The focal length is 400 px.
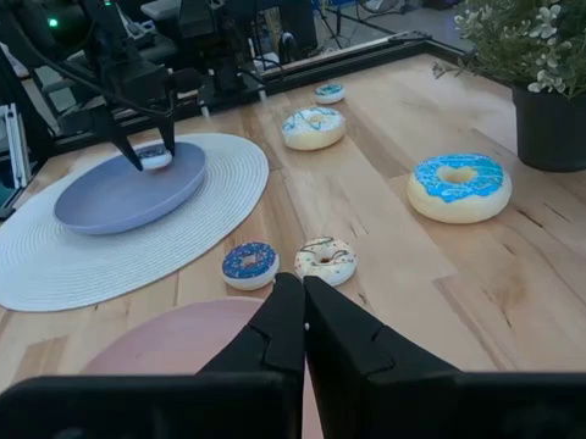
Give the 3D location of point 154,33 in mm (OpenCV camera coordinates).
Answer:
(-379, -509, 1060)

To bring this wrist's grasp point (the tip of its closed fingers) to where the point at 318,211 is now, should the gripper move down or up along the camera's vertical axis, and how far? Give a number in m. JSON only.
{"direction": "up", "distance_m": 0.027}

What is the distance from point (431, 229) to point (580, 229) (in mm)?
103

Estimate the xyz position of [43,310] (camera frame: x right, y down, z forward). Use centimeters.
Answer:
(-22.9, 8.3, 34.6)

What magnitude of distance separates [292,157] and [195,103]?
29.8cm

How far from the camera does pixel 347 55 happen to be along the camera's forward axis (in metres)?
0.765

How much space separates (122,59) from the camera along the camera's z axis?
1.437 feet

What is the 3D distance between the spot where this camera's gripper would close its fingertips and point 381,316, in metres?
0.184

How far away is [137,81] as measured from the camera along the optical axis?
0.418 meters

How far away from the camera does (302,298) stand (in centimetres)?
9.0

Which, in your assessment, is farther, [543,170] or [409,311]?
[543,170]

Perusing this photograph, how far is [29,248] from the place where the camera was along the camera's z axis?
0.440 m

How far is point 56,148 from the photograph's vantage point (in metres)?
0.698

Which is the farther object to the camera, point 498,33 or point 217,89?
point 217,89

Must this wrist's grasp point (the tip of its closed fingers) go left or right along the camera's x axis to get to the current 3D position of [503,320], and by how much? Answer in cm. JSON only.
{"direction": "right", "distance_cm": 13.0}

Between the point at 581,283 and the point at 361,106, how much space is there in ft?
1.280

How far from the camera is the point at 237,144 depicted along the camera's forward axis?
1.832 feet

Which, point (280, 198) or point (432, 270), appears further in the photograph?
point (280, 198)

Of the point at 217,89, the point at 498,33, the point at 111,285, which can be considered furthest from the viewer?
the point at 217,89

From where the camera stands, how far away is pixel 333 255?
0.314 m

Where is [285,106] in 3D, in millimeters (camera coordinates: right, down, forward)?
(-14, -186, 657)

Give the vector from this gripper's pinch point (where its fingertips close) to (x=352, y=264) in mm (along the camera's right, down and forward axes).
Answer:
(42, 15, 198)

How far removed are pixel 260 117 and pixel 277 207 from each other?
10.75 inches

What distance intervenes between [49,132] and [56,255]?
38.2cm

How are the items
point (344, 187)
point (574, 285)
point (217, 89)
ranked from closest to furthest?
point (574, 285), point (344, 187), point (217, 89)

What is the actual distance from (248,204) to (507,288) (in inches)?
9.87

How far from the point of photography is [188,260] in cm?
36.5
